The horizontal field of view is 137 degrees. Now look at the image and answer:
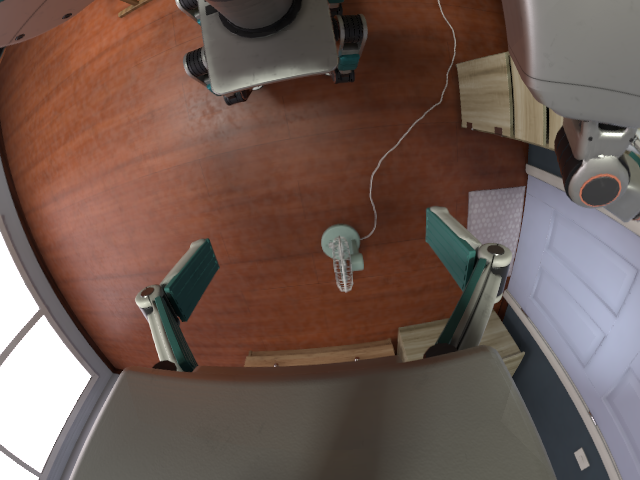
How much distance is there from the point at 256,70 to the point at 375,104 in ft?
2.206

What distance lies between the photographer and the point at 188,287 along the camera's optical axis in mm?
139

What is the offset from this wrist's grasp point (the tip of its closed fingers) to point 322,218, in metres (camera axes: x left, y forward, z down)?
(-0.014, 1.102, -0.102)

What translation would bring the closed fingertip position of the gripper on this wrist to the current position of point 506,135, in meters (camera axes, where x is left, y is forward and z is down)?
(-0.636, 0.536, -0.354)

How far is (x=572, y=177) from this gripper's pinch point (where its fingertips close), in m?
0.298

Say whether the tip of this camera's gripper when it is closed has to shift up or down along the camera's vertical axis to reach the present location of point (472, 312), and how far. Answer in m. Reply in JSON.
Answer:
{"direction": "down", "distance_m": 0.026}

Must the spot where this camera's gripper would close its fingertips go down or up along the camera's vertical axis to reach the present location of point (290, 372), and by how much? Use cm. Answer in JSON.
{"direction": "down", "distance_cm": 3.2}

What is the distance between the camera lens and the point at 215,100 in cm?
101.7

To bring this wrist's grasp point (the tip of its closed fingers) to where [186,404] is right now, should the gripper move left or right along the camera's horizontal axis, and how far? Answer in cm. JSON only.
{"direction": "left", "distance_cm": 2.6}

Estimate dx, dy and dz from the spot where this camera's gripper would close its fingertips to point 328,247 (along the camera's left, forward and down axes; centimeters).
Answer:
(-4.4, 114.0, 3.8)

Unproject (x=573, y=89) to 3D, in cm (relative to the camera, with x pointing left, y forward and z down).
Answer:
(-20.3, 12.0, -12.1)

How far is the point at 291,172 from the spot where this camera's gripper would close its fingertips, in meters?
1.054

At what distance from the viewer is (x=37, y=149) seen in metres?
1.033

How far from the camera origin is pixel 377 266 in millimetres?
1395

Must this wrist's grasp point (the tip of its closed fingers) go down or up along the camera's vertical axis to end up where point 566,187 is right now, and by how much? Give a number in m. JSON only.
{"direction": "up", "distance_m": 0.062}

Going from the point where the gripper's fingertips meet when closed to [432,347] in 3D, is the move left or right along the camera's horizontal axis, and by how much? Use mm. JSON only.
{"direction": "right", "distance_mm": 28}

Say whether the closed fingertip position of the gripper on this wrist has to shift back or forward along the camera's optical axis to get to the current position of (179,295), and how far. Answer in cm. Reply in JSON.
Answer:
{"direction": "back", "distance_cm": 4.4}

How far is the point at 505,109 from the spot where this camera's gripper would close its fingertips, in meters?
0.908

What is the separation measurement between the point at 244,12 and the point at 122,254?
1621 mm

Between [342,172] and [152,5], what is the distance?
1306 millimetres
